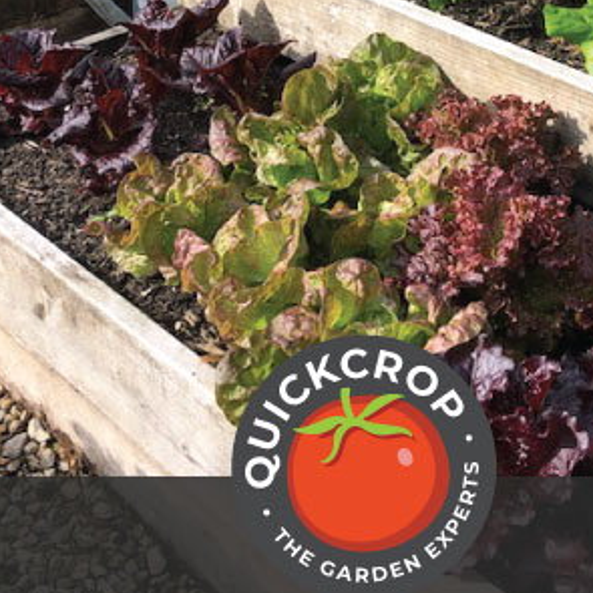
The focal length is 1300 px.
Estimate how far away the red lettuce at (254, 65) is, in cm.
298.6
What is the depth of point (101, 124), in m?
2.906
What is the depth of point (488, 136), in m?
2.672
